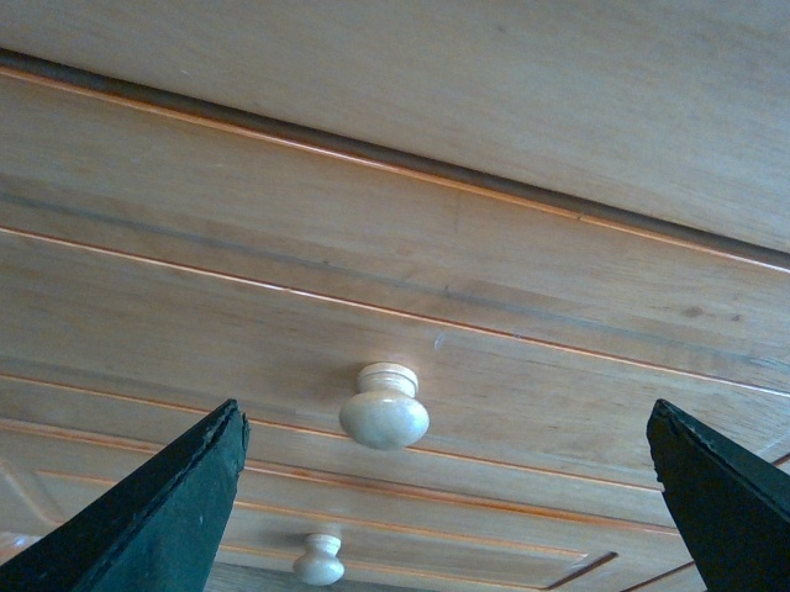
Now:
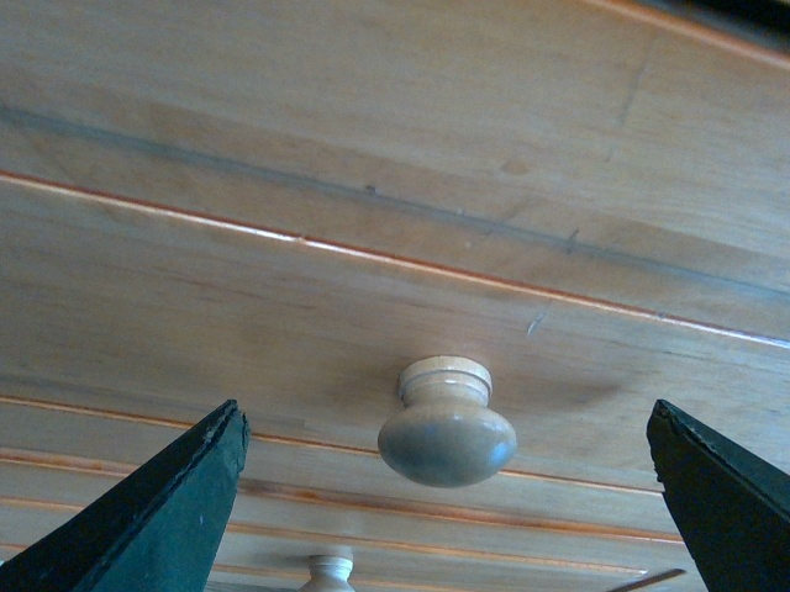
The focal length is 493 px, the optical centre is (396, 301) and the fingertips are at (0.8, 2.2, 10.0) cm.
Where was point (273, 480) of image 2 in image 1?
[274, 460]
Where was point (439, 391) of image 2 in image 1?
[379, 384]
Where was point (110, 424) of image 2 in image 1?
[159, 412]
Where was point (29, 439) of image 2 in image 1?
[100, 424]
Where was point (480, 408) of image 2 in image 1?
[405, 396]
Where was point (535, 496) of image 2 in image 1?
[473, 476]
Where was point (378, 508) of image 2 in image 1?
[355, 486]
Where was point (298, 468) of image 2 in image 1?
[293, 449]
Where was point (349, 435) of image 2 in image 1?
[326, 421]
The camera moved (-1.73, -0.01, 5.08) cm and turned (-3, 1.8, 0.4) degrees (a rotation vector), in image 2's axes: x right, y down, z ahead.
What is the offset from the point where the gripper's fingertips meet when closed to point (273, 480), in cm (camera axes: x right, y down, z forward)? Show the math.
Match in image 1: (274, 460)
Lens distortion: small
With the camera's turn undone = (274, 460) rotated by (3, -1.8, -0.4) degrees = (260, 434)
Disparity in y = 434 - 480 = -46 px
Pixels from centre = 434 - 301 = 133 px
Depth = (focal length * move down - pixels from centre * move ahead) / disparity = (493 * (-0.01) - 133 * 5.08) / (-46) = (-4.93 - 675.64) / (-46) = -680.57 / (-46) = 14.8 cm
Right of the camera = (x - centre x) * depth / focal length = (273 - 396) * 14.8 / 493 = -3.7 cm
Down from the camera = (y - centre y) * depth / focal length = (480 - 301) * 14.8 / 493 = 5.4 cm
Offset = (right, down, depth) - fingertips = (-3.7, 5.4, 14.8) - (0.8, 2.2, 10.0) = (-4.5, 3.2, 4.8) cm
Between the fingers? no
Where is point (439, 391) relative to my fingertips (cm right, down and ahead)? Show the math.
Match in image 1: (379, 384)
Lens distortion: small
With the camera's turn undone = (379, 384) rotated by (3, -1.8, -0.4) degrees = (364, 358)
Disparity in x = 364 - 439 = -75 px
Pixels from centre = 364 - 396 = -32 px
Depth = (focal length * move right - pixels from centre * move ahead) / disparity = (493 * (-1.73) - (-32) * 5.08) / (-75) = (-852.89 - (-162.56)) / (-75) = -690.33 / (-75) = 9.2 cm
Right of the camera = (x - centre x) * depth / focal length = (439 - 396) * 9.2 / 493 = 0.8 cm
Down from the camera = (y - centre y) * depth / focal length = (391 - 301) * 9.2 / 493 = 1.7 cm
Offset = (right, down, depth) - fingertips = (0.8, 1.7, 9.2) - (0.8, 2.2, 10.0) = (0.0, -0.5, -0.8) cm
Between the fingers? yes
